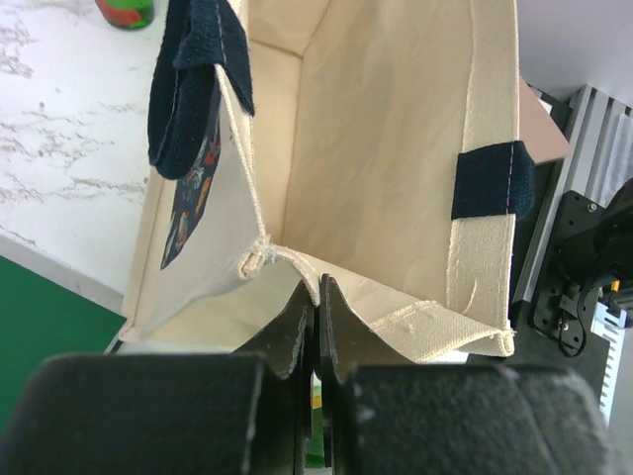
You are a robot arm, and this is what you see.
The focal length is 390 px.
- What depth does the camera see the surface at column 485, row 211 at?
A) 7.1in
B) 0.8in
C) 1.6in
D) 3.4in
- A) 7.1in
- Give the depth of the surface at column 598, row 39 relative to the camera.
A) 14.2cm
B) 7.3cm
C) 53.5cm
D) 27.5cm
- C) 53.5cm
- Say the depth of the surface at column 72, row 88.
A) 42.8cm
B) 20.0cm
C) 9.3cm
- A) 42.8cm
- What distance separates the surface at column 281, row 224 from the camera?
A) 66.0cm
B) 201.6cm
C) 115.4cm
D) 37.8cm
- D) 37.8cm
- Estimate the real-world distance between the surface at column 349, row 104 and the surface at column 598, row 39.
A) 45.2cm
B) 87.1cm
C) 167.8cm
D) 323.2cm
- A) 45.2cm
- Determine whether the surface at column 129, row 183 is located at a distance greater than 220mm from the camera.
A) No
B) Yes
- B) Yes
